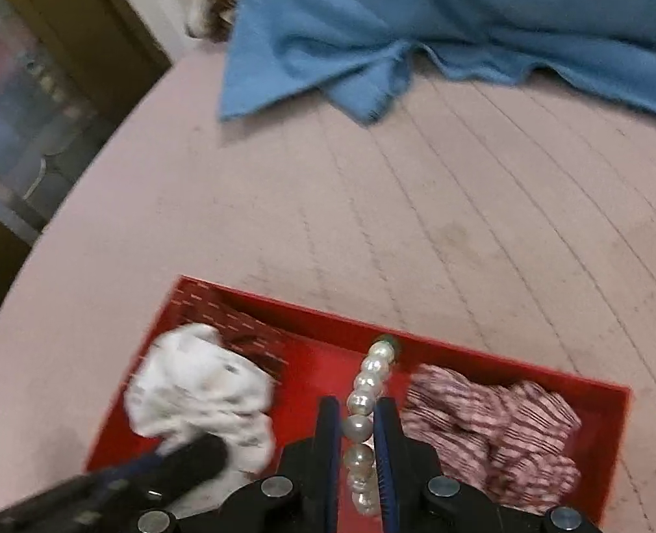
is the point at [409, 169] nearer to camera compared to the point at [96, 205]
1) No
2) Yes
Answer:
2)
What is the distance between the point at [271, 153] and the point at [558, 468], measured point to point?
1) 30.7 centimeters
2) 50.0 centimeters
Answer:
1)
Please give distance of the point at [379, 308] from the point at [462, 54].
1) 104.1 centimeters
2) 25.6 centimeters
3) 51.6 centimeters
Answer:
2)
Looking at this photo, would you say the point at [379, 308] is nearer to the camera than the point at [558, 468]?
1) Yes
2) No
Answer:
2)
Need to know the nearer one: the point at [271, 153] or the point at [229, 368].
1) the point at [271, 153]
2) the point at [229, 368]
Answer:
2)
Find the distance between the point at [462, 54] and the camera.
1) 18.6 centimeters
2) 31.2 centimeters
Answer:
2)
